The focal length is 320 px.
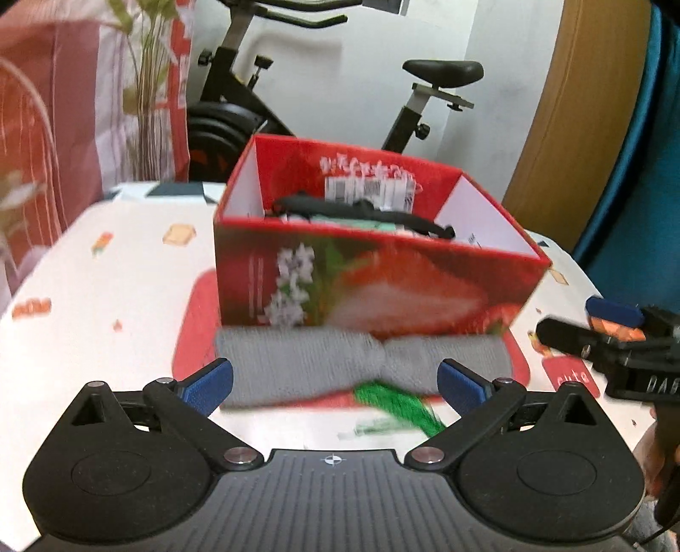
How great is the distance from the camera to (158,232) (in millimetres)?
386

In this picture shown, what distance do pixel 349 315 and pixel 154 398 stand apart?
0.666 ft

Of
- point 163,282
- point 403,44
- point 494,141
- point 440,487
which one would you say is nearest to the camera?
point 440,487

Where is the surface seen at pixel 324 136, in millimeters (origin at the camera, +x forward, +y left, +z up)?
(1124, 37, 575)

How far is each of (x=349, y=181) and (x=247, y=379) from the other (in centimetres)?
29.5

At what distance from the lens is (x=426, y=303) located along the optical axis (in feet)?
0.888

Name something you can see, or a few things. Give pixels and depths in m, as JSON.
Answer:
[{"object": "bench", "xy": [106, 289], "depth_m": 0.292}, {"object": "red box", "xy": [374, 280], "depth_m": 0.247}]

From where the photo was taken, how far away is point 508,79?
689mm

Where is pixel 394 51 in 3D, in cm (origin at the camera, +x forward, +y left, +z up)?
(91.9, -22.1, 86.2)

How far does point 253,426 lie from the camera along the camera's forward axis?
0.225 meters

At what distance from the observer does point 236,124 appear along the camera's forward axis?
810 millimetres

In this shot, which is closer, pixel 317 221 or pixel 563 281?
pixel 317 221

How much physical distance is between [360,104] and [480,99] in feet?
1.461

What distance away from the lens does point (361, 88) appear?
1012 millimetres

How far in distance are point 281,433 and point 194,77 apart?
1002mm

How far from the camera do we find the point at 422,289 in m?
0.259

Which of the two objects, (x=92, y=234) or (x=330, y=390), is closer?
(x=330, y=390)

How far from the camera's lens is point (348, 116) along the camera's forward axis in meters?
1.080
